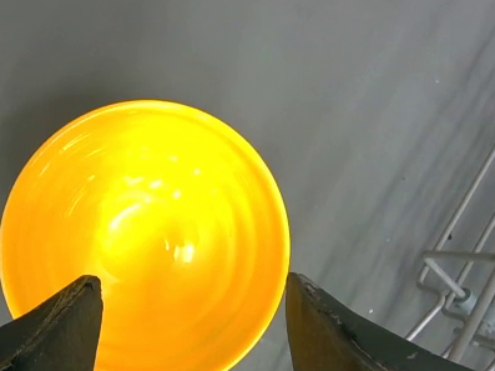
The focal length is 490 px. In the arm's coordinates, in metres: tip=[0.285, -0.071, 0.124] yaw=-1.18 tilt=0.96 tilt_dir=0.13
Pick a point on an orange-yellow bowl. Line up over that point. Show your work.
Orange-yellow bowl: pixel (145, 241)
Spot straight below the gripper: (128, 271)
Offset right in the image: about 0.008 m
Offset up in the image: about 0.015 m
Image right, in the arm's axes = (cos(yaw), sin(yaw)) = (cos(-1.18), sin(-1.18)) = (0.381, -0.925)
Image up, in the arm's axes = (-sin(yaw), cos(yaw)) = (0.925, 0.381)
Move = offset right * image right + offset up * image up = 0.008 * (0.381, -0.925) + 0.015 * (0.925, 0.381) = (0.017, -0.002) m
Target = tip + move = (0.285, -0.071) + (0.017, -0.002) = (0.302, -0.073) m
Length of the move = sqrt(0.017^2 + (-0.002)^2) = 0.017 m
Lined up before moving (within 0.02 m)? 0.017 < 0.02, so yes
